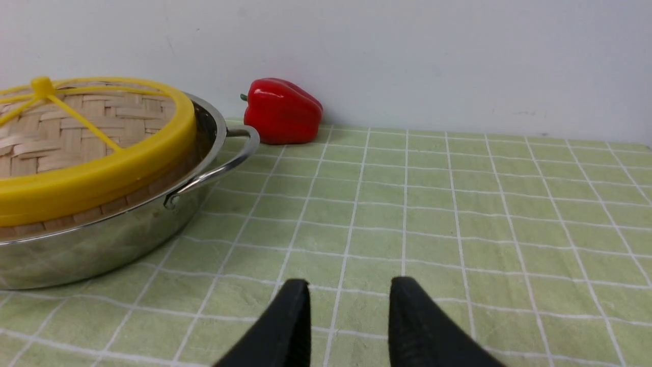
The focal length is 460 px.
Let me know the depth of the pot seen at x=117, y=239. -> Somewhere near 30.6 centimeters.
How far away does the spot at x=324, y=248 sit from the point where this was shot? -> About 36.1 centimeters.
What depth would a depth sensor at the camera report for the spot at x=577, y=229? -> Estimated at 38.2 centimeters.
